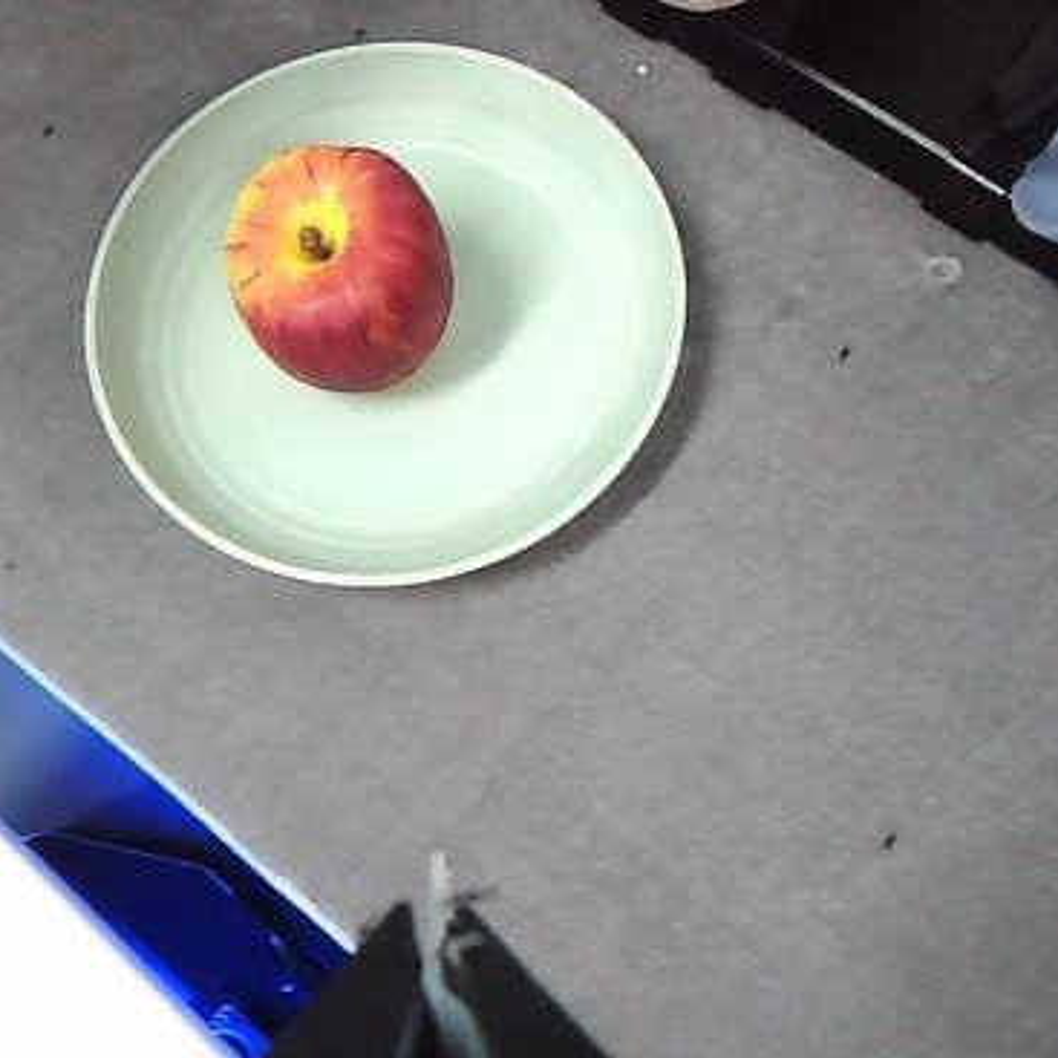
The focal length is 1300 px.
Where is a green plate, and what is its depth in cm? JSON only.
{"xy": [428, 477], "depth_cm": 43.4}
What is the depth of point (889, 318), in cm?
44.1
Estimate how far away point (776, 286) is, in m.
0.45
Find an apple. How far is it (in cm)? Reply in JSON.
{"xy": [338, 258], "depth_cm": 38.6}
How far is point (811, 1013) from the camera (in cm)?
38.8
